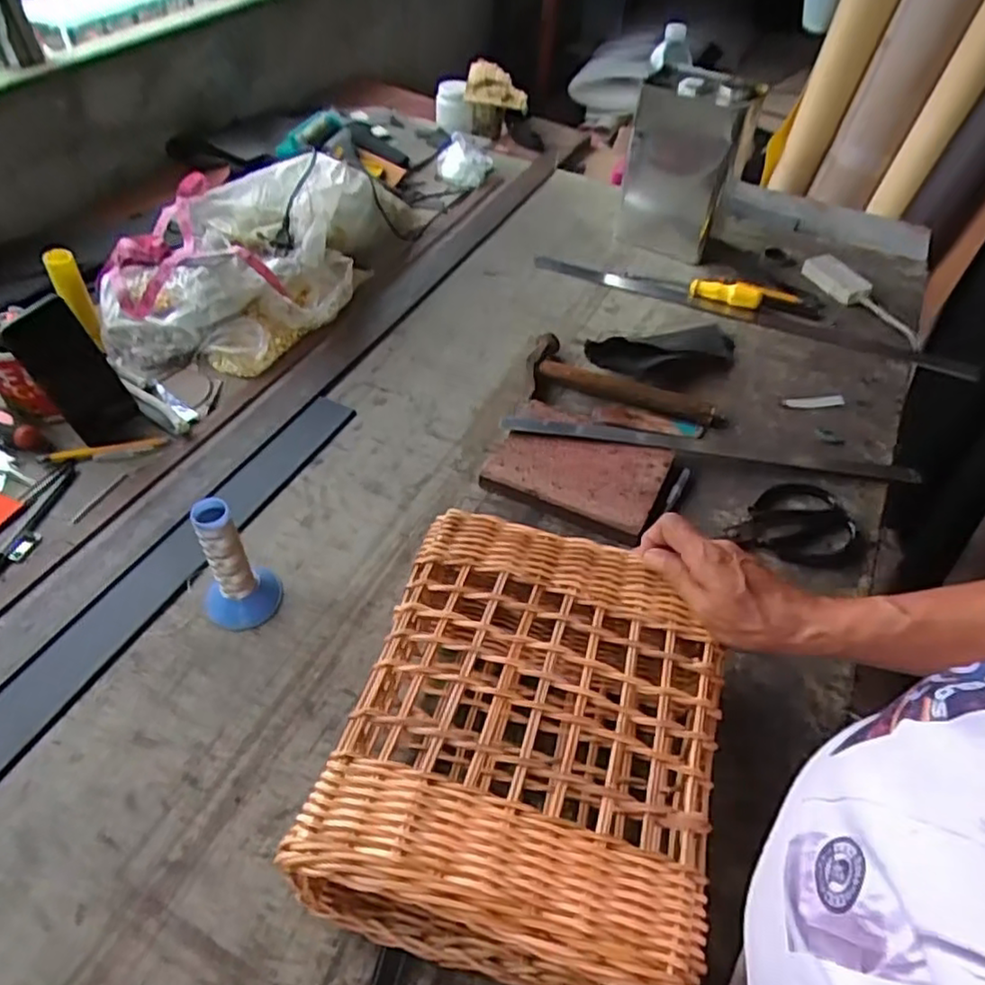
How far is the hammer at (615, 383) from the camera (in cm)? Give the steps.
Edges: (536, 342), (724, 425)
Actual span parallel to the image plane: about 25.2 cm
Apparent span = sqrt((724 - 536)^2 + (425 - 342)^2) = 206 px
Focal length: about 680 px
Distance from the camera = focal length * actual span / apparent span = 680 * 25.2 / 206 = 83.2 cm
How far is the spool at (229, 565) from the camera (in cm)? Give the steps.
Edges: (218, 497), (241, 631)
Actual span parallel to the image plane: about 11.8 cm
Apparent span = sqrt((241 - 218)^2 + (631 - 497)^2) = 136 px
Distance from the camera = focal length * actual span / apparent span = 680 * 11.8 / 136 = 59.0 cm
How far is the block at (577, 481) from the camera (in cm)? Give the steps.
Edges: (488, 457), (664, 501)
Actual span parallel to the image plane: about 20.1 cm
Apparent span = sqrt((664 - 488)^2 + (501 - 457)^2) = 181 px
Distance from the camera = focal length * actual span / apparent span = 680 * 20.1 / 181 = 75.5 cm
